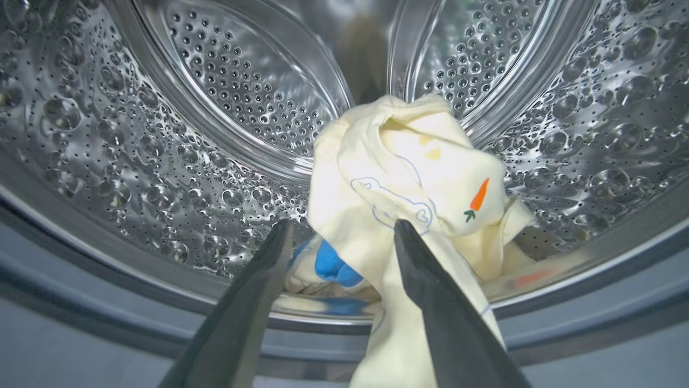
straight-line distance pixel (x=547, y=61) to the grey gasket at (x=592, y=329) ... 12.0 inches
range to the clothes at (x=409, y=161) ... 6.4 inches
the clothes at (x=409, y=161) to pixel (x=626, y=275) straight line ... 4.7 inches
